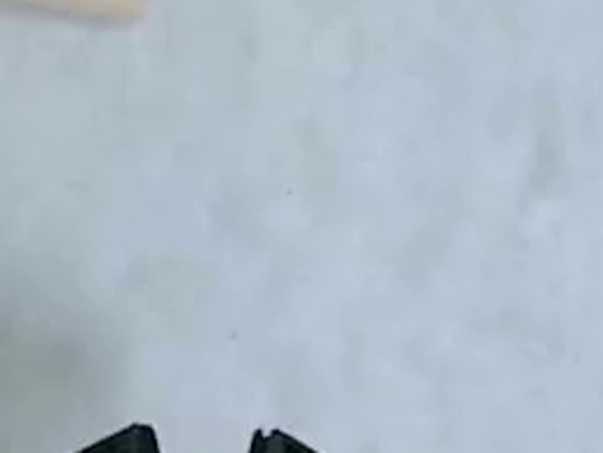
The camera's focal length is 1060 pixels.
Need depth of the spot at pixel (296, 116) from the camera.
=> ~9.0 inches
What is the depth value of the spot at pixel (540, 184)?
=> ~10.0 inches
What's the 3D distance the spot at pixel (127, 308) to the spot at pixel (195, 66)?
=> ~2.1 inches
Between the spot at pixel (12, 426) and the spot at pixel (296, 116), what's the distance?
=> ~3.5 inches
Do you think the spot at pixel (12, 426) or the spot at pixel (526, 151) is closer to the camera?
=> the spot at pixel (12, 426)
Checking: how far is the spot at pixel (127, 308) from my camera right now?
=> ~8.1 inches
Could you estimate how far the spot at pixel (231, 52) is from the camera?
=> ~8.9 inches
I'd like the distance from the camera to the spot at pixel (195, 66).
=> ~8.7 inches
